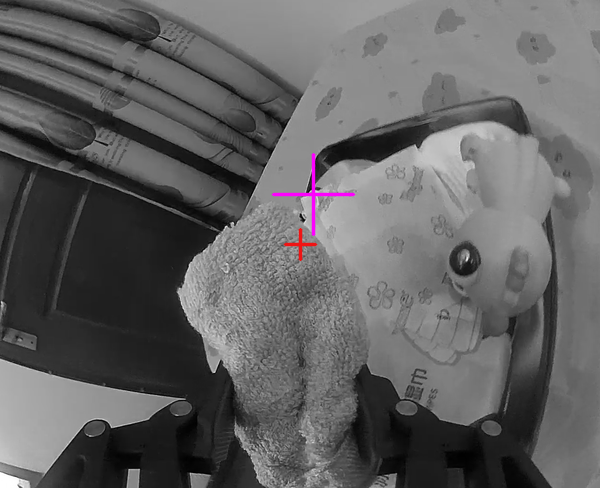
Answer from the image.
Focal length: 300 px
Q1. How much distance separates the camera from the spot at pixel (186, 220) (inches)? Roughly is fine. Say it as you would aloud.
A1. Thirty-two inches

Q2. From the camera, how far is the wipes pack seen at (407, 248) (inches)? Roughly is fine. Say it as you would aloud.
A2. Six inches

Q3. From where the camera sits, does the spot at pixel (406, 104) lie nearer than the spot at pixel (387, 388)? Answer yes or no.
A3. No

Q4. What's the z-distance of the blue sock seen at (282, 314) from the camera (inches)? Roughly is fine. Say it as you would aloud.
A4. Four inches

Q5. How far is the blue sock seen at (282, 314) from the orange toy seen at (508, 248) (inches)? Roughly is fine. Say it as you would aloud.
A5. Three inches

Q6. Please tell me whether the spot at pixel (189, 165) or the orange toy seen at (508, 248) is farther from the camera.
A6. The spot at pixel (189, 165)

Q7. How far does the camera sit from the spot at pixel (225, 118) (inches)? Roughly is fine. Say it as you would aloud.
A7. Twenty-six inches

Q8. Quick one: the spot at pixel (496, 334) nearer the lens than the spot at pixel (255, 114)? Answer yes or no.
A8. Yes

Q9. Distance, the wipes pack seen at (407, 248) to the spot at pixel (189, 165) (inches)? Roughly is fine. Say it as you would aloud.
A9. Twenty-five inches

